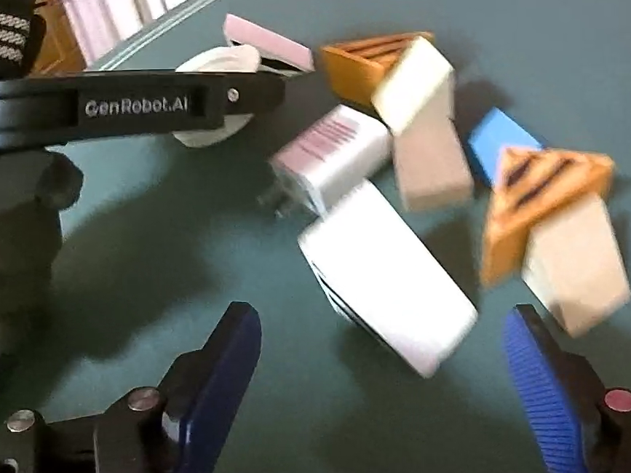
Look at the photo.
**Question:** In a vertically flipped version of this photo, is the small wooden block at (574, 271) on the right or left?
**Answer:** right

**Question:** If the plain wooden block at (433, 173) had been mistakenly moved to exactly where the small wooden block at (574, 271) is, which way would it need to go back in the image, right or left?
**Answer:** left

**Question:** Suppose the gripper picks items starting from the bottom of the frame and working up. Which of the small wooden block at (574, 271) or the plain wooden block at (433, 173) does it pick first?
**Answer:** the small wooden block

